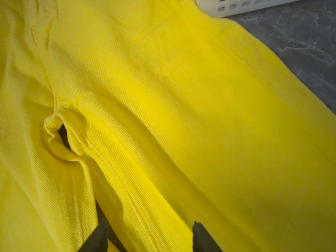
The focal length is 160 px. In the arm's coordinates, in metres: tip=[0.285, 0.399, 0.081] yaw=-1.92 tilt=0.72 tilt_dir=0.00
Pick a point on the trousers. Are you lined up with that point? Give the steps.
Trousers: pixel (191, 99)
Where the gripper would land if lowered straight down: (167, 213)
Offset right in the image ≈ 0.026 m
Offset up in the image ≈ 0.103 m
Image right, in the arm's axes = (cos(yaw), sin(yaw)) = (cos(-1.92), sin(-1.92)) = (-0.342, -0.940)
Image up, in the arm's axes = (-sin(yaw), cos(yaw)) = (0.940, -0.342)
Move = offset right × image right + offset up × image up = 0.026 × (-0.342, -0.940) + 0.103 × (0.940, -0.342) = (0.088, -0.060) m
New position = tip + move = (0.285, 0.399) + (0.088, -0.060) = (0.373, 0.339) m
Distance to move = √(0.088² + (-0.060)²) = 0.107 m
Lined up (within 0.02 m)? 0.107 ≥ 0.02, so no
